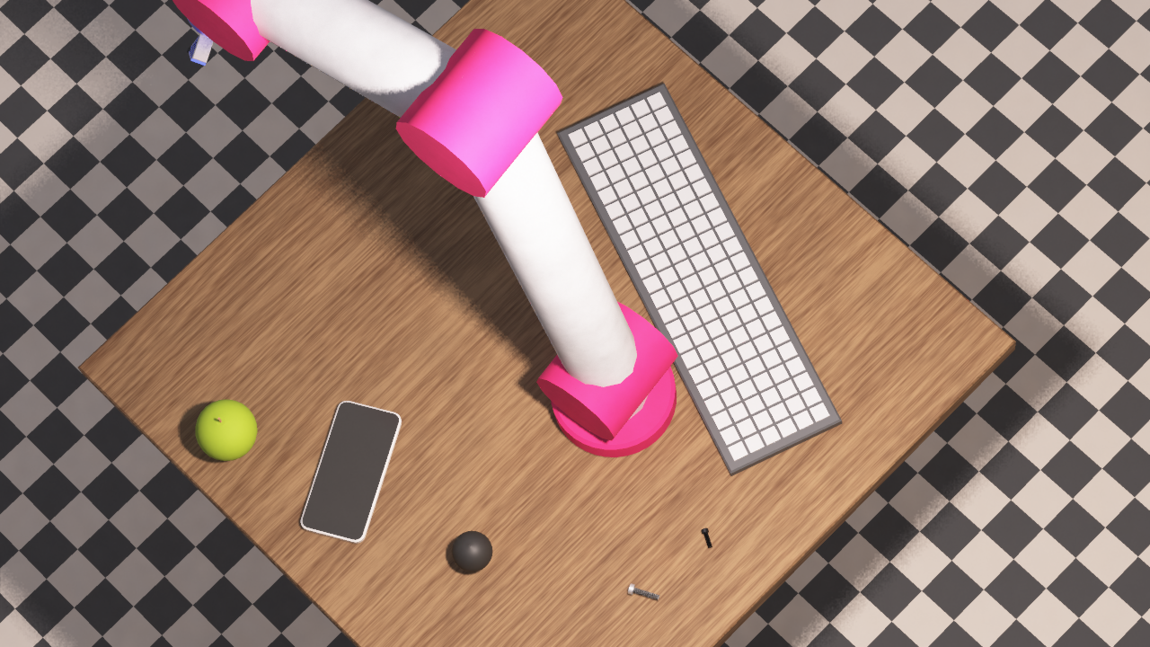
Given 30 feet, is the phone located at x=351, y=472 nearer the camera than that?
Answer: yes
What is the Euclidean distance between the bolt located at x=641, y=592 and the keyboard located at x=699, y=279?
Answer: 1.1 feet
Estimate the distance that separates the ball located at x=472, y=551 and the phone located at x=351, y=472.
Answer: 0.6 feet
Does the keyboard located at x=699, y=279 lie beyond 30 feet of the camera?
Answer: no
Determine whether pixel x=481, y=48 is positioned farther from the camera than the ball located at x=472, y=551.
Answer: no
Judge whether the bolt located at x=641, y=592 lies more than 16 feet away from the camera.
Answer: no
